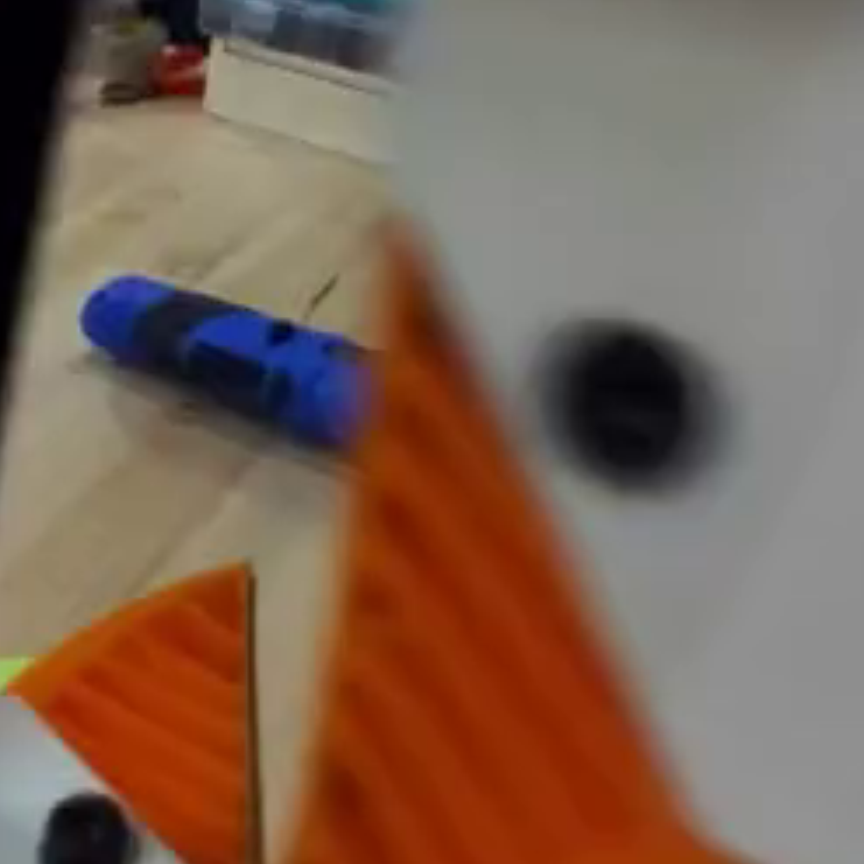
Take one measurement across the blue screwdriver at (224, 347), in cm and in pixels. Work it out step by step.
Actual size ≈ 4.4 cm
Endpoints: (207, 403), (237, 306)
Size in the image = √((237 - 207)² + (403 - 306)²) = 102 px
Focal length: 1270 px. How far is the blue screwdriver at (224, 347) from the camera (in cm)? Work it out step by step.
Distance from the camera = focal length × actual size / size in the image = 1270 × 4.4 / 102 = 54.8 cm
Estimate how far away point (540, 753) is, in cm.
7.9
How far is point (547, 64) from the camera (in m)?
0.059
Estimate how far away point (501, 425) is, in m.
0.069
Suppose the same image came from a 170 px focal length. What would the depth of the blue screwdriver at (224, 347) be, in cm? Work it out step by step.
Distance from the camera = focal length × actual size / size in the image = 170 × 4.4 / 102 = 7.3 cm
